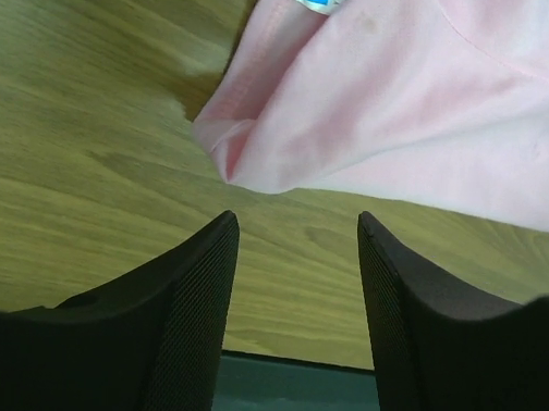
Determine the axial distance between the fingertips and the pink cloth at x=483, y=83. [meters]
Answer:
About 0.083 m
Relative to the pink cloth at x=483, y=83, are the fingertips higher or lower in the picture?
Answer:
Lower
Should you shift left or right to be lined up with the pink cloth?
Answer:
Right
